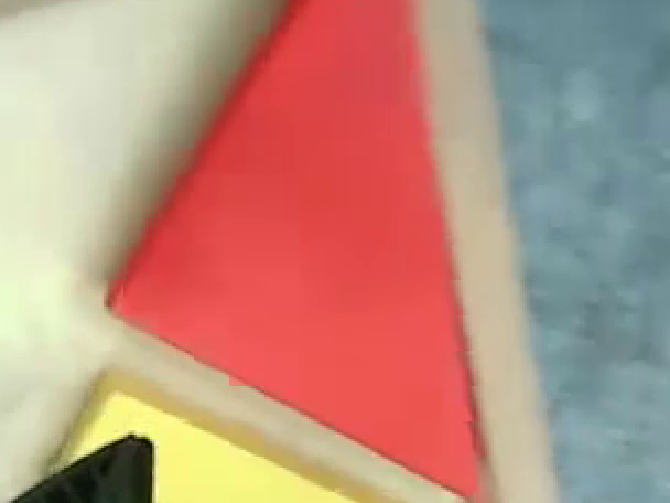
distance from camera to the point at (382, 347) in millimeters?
roughly 149 mm

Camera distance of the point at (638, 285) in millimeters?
roughly 168 mm

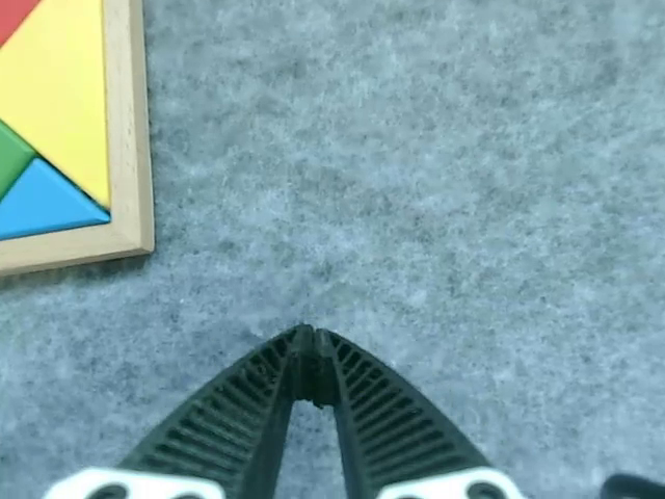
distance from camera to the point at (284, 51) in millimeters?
roughly 152 mm

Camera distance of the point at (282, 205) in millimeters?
roughly 144 mm

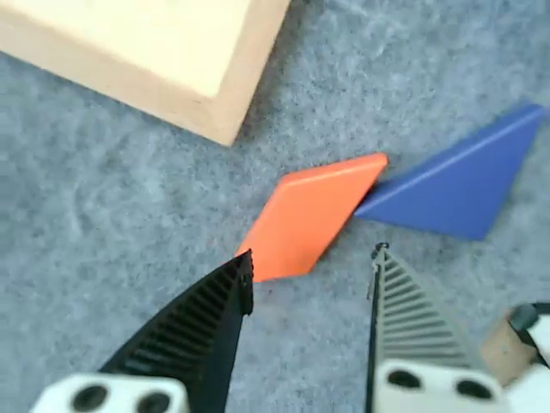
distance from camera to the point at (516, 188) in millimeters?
roughly 134 mm

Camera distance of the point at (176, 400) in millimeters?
roughly 70 mm

